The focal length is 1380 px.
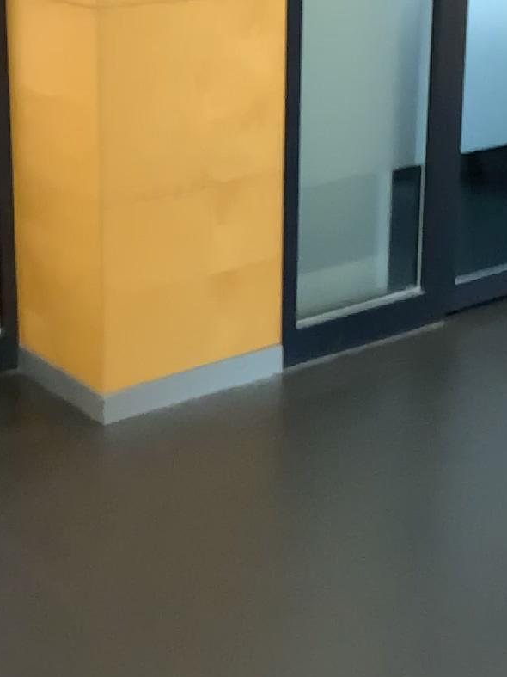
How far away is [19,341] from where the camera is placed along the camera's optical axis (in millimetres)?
3887

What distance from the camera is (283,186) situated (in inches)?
148

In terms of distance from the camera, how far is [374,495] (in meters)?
3.24

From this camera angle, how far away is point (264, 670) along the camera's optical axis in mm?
2608

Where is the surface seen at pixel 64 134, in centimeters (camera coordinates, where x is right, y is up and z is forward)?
(-48, 51, 347)

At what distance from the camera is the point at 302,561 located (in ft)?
9.72

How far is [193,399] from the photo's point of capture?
3.68 meters

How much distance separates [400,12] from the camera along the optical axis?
3.97 metres

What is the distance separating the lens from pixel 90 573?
2.90 meters

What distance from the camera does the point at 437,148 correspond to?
13.4 feet
